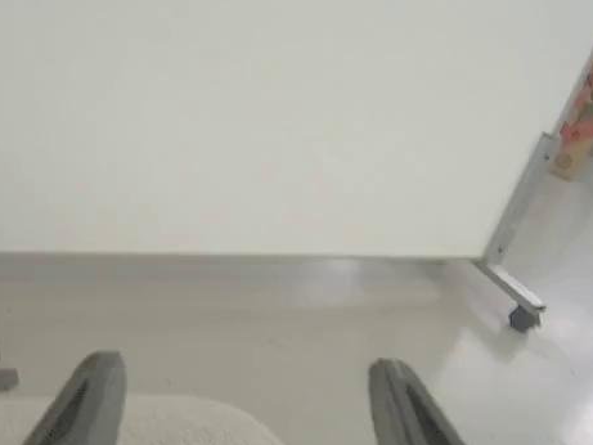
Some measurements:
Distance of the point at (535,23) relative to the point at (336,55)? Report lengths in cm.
37.5 cm
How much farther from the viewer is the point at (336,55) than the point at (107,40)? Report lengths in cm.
16.1 cm
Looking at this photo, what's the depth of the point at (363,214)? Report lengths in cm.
123.7 cm
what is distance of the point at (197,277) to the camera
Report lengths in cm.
125.9 cm
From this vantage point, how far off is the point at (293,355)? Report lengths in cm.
110.8 cm
